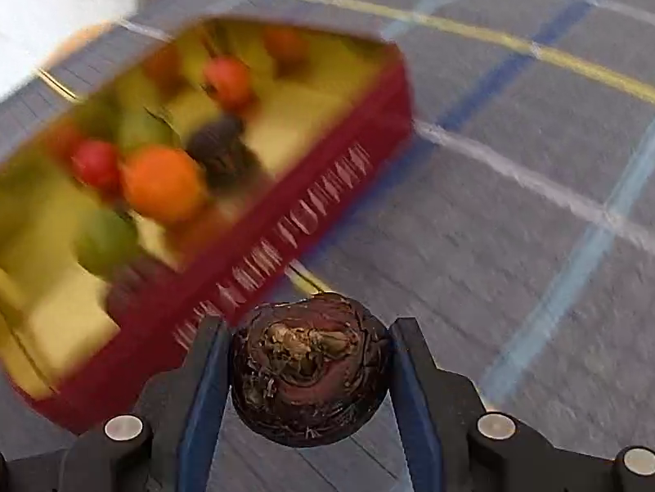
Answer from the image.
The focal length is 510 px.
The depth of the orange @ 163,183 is 244 mm.
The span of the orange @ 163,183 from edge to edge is 43 mm.
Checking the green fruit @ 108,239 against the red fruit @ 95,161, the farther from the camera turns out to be the red fruit.
